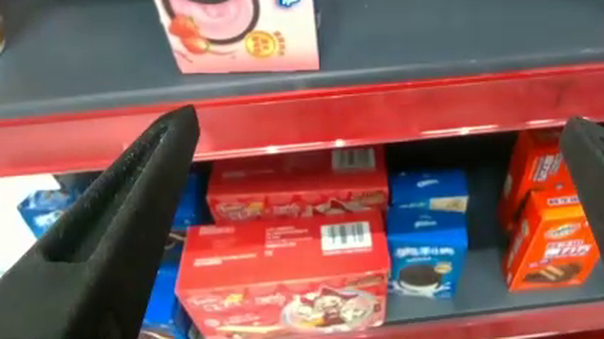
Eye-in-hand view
breadth of the blue cookie box @ 432,190: 5.4 centimeters
the blue cookie box @ 432,190 end-to-end length: 9.8 centimeters
